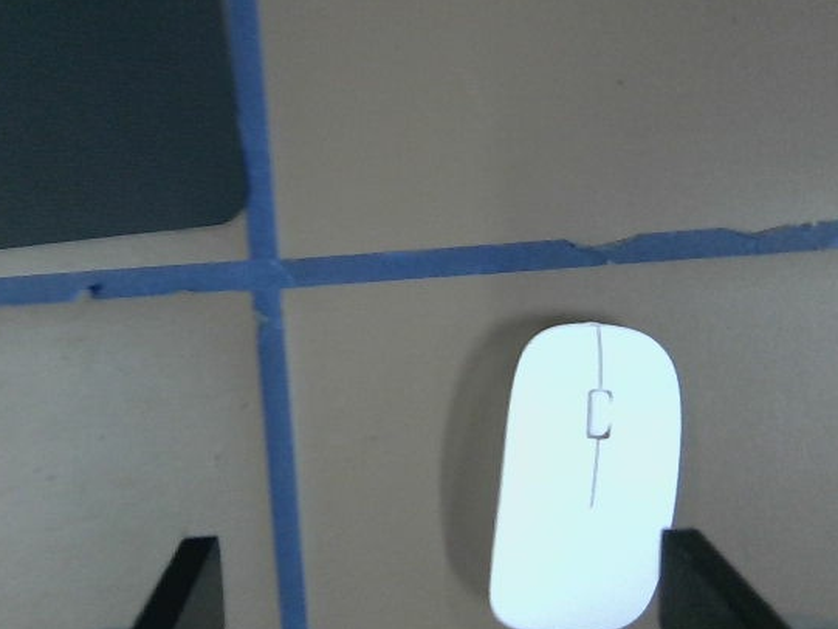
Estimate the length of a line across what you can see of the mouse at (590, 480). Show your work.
True span: about 5.9 cm
Opposite edges: (500, 471), (676, 490)
Apparent span = sqrt((676 - 500)^2 + (490 - 471)^2) = 177 px
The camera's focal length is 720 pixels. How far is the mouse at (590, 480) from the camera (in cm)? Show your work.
Depth = focal length * true span / apparent span = 720 * 5.9 / 177 = 24.0 cm
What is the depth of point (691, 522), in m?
0.26
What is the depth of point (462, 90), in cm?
23.5
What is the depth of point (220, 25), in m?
0.23
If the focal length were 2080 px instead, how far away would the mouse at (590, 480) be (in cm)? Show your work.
Depth = focal length * true span / apparent span = 2080 * 5.9 / 177 = 69.3 cm
